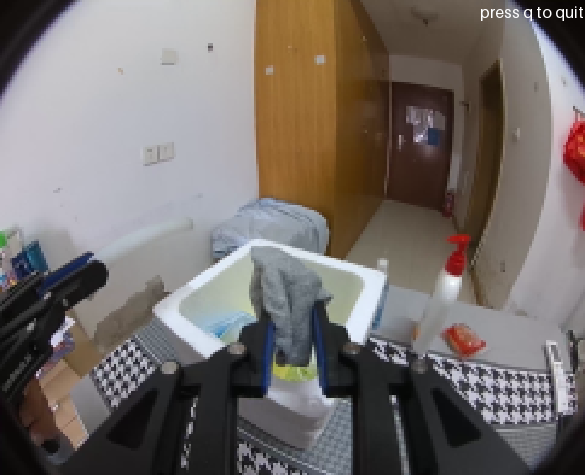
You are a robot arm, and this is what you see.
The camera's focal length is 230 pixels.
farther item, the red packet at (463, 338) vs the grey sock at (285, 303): The red packet
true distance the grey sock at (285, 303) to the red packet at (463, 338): 0.37 m
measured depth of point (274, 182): 1.54 m
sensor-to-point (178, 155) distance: 0.98 m
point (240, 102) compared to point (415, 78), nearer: Point (240, 102)
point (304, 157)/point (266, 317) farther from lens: Point (304, 157)
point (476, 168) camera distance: 1.76 m
